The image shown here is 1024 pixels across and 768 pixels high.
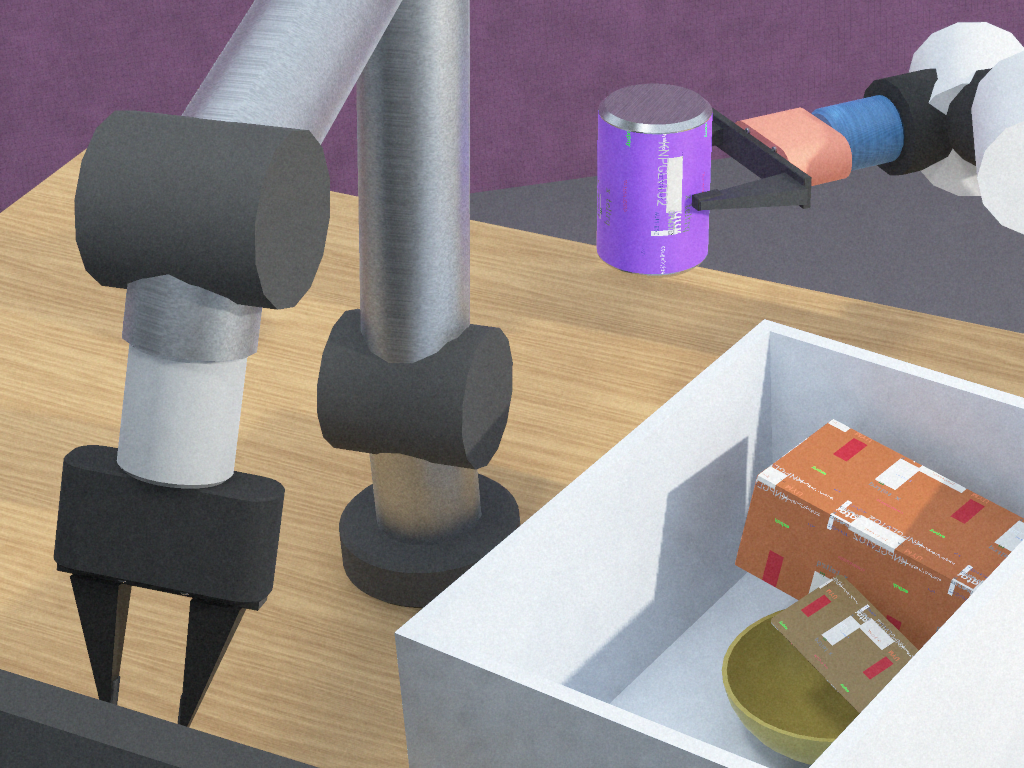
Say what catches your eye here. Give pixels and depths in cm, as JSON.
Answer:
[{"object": "can", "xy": [653, 179], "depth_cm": 182.5}]

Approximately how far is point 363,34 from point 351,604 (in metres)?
0.459

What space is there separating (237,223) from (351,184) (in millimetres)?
2798

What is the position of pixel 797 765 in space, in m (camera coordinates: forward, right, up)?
(1.685, 0.170, -0.227)

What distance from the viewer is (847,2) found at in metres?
4.147

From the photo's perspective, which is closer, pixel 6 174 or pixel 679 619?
pixel 679 619

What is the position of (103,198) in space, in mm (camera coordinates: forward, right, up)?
(1403, -202, 92)

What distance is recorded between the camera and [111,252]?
1.412m

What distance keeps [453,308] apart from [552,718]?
1.186 feet

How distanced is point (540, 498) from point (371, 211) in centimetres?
28.6

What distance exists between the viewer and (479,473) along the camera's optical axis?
1974 mm

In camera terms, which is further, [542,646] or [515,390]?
[515,390]

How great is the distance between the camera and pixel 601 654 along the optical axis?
5.645 feet

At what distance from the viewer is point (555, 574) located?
1.649m

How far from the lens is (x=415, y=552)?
6.034 ft

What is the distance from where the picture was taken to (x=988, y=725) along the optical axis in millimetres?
1584

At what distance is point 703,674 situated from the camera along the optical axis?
5.788ft

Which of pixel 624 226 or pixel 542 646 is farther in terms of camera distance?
pixel 624 226
